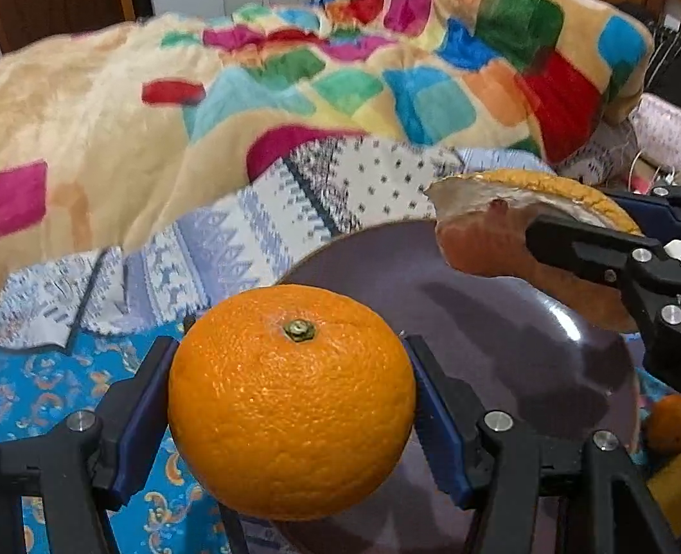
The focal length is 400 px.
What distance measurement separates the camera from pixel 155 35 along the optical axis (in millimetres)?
579

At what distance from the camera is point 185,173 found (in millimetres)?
328

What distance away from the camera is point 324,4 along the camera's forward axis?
0.83 meters

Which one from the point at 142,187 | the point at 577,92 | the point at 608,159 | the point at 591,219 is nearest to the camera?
the point at 591,219

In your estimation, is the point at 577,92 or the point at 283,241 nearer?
the point at 283,241

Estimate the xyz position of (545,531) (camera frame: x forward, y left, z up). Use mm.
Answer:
(120, -87, -104)

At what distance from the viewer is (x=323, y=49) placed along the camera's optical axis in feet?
1.76

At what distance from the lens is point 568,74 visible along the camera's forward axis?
45.4 cm

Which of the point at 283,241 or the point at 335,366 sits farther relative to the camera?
the point at 283,241

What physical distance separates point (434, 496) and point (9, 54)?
9.099 feet

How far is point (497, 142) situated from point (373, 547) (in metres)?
0.45

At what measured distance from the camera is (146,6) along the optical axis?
1.33 meters

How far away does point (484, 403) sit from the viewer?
171mm

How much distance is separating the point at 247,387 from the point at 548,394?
157 millimetres

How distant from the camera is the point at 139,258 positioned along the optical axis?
31.7 cm

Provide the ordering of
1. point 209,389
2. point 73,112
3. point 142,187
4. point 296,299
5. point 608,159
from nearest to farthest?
1. point 209,389
2. point 296,299
3. point 142,187
4. point 73,112
5. point 608,159

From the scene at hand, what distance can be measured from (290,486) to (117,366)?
14.8 cm

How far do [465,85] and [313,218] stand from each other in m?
0.33

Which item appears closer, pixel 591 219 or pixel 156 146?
pixel 591 219

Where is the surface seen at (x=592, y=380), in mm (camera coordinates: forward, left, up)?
(166, -129, -54)

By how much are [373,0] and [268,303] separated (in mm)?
930

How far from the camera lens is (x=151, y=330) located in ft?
0.65

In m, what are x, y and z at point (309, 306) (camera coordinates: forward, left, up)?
(0.097, 0.007, -0.007)
